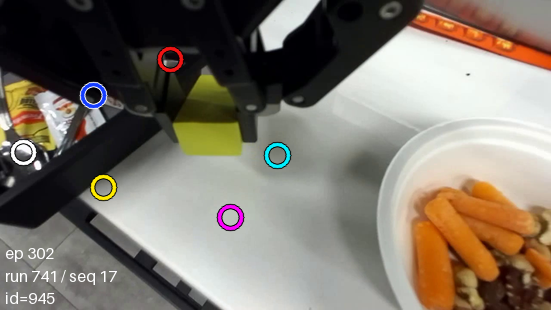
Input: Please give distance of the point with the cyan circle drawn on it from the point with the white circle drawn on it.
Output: 17.6 centimeters
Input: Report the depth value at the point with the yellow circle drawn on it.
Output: 21.4 centimeters
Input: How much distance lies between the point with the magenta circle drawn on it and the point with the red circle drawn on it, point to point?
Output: 12.0 centimeters
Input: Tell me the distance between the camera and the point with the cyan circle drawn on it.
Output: 23.2 centimeters
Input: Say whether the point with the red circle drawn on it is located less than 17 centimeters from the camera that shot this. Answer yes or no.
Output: no
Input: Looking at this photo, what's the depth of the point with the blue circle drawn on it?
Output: 11.8 centimeters
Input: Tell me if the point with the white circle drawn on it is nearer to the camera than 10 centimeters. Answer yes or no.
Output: no
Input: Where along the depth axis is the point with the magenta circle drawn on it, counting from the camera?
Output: 20.6 centimeters
